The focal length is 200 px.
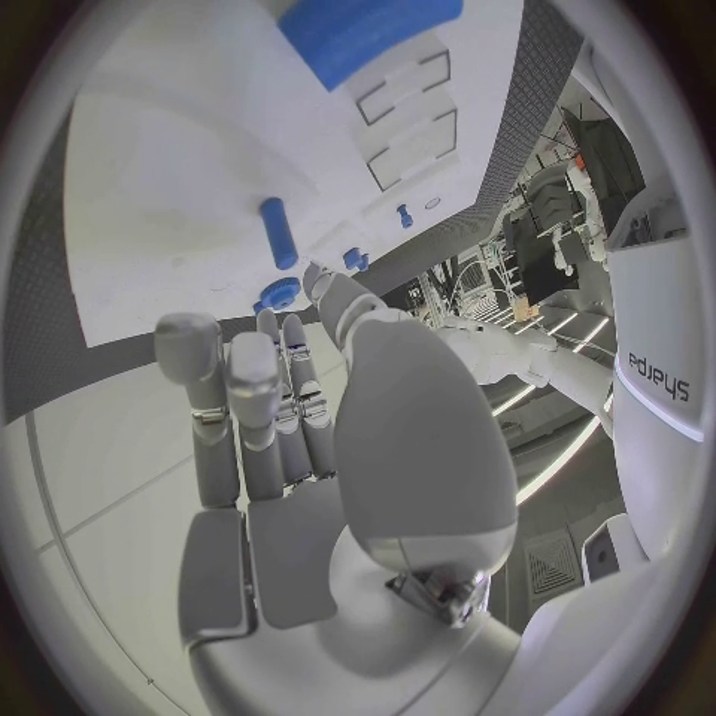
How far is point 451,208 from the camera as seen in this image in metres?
0.259

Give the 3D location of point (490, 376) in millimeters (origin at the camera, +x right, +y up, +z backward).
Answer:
(309, -34, -386)

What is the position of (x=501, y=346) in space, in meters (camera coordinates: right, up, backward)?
(0.343, 0.019, -0.383)

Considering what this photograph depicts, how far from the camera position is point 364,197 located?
174 mm

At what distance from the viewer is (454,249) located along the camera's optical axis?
1.751 ft

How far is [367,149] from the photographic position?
0.382ft

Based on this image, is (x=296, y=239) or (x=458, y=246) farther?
(x=458, y=246)

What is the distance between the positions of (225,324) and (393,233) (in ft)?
0.936

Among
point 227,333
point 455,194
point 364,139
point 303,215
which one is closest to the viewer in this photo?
point 364,139

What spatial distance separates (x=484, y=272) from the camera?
2188mm

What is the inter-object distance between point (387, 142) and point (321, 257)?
0.154 m

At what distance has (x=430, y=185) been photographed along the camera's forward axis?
18.8 cm

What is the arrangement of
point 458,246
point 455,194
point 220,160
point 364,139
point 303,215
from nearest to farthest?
1. point 220,160
2. point 364,139
3. point 303,215
4. point 455,194
5. point 458,246

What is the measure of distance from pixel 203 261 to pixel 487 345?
1.591 ft

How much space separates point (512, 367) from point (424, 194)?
40.0 centimetres

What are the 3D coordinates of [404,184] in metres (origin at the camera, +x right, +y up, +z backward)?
(0.055, 0.143, -0.173)

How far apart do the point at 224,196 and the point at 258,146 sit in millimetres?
36

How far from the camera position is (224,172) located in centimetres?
8.8

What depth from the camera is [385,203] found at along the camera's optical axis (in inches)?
7.72

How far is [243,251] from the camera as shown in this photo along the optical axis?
164 mm

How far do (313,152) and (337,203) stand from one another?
0.060 m

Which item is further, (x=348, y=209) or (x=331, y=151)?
(x=348, y=209)

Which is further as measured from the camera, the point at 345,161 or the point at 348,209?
the point at 348,209
